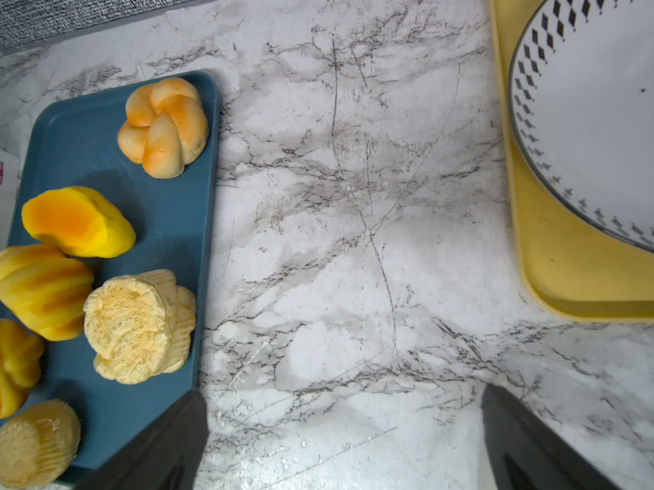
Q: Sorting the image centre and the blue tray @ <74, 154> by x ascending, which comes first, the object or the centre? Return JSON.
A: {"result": "the object"}
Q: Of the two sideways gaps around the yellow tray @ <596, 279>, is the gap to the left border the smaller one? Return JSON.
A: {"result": "no"}
